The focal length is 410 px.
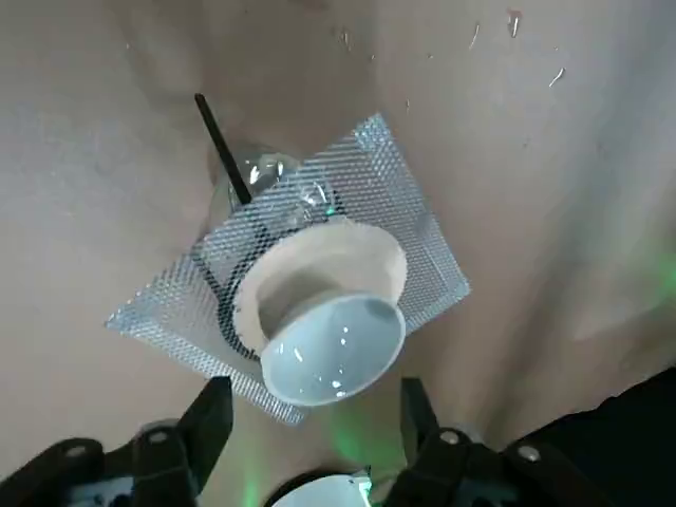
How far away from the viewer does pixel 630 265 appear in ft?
1.91

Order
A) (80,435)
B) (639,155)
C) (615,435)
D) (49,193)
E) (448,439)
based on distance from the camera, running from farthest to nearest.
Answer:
(615,435)
(639,155)
(80,435)
(49,193)
(448,439)

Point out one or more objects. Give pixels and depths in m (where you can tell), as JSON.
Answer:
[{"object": "wire mesh", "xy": [401, 200]}, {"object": "crucible", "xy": [330, 343], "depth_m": 0.175}]

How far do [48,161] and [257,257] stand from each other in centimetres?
15.6

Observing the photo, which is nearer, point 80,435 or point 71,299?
point 71,299

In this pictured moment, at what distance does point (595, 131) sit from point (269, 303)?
378 mm

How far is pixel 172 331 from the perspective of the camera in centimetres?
16.8

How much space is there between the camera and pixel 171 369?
353 millimetres

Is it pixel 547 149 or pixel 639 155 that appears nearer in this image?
pixel 547 149

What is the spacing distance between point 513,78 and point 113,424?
0.45 metres

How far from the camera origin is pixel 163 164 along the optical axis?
254mm

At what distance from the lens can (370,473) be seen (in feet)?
2.09

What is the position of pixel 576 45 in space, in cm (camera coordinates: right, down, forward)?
(18.9, -17.1, 32.5)

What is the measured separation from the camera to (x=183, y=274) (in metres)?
0.16

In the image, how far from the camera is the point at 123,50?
214mm

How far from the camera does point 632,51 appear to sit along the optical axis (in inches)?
13.80

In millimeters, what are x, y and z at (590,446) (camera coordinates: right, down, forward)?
(522, 389, 844)

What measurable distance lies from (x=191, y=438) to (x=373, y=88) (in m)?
0.25
